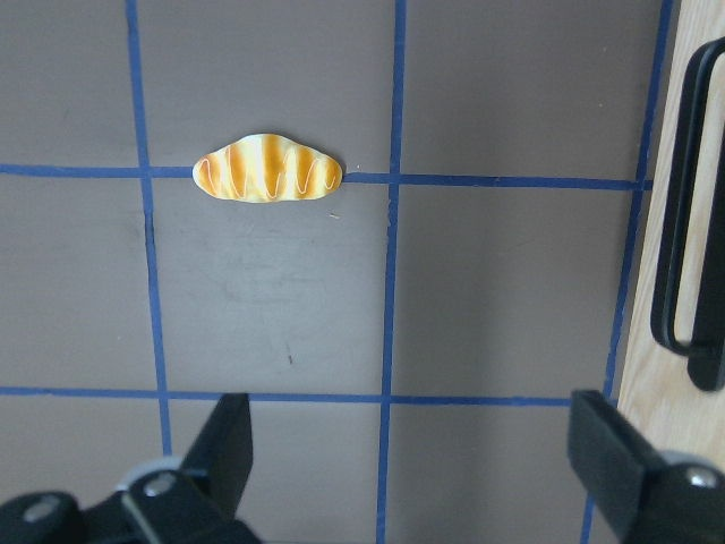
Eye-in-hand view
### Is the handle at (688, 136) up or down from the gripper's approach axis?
up

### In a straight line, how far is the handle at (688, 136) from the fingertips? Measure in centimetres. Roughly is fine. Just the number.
25

